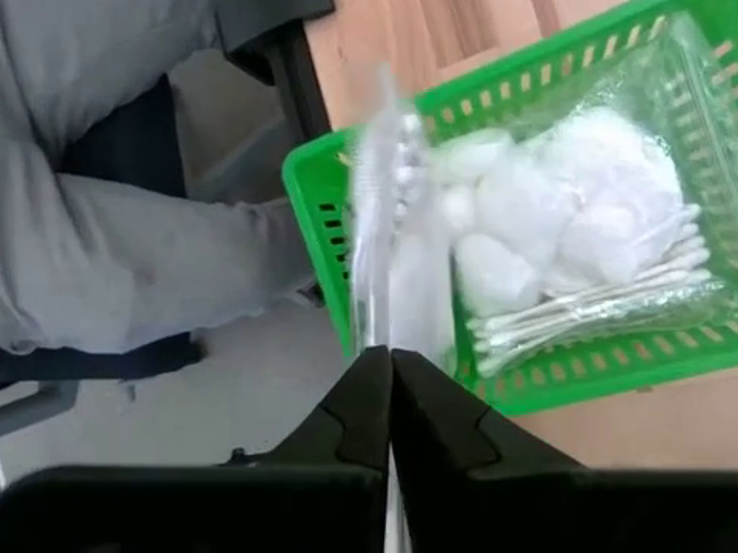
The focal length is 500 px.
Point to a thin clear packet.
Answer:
(389, 254)

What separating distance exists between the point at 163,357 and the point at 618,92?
22.86 inches

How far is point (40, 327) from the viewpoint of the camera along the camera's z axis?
0.528 m

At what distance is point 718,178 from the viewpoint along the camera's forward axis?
6.24 inches

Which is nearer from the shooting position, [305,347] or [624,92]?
[624,92]

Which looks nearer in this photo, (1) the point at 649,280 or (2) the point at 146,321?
(1) the point at 649,280

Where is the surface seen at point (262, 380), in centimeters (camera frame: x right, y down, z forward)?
(-23.0, 22.2, 105.9)

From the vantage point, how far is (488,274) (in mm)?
178

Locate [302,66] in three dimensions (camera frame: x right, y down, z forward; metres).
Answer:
(-0.032, -0.099, 0.235)

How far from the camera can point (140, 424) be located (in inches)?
45.35

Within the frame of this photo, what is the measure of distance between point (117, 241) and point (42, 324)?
126 mm

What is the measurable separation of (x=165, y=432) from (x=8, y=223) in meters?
0.760

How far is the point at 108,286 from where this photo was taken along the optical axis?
50.4cm

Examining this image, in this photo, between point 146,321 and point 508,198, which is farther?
point 146,321

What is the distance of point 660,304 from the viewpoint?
0.165 m

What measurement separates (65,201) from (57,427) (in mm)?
946

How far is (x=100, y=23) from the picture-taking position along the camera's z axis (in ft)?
1.765

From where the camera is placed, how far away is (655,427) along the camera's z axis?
0.211 m
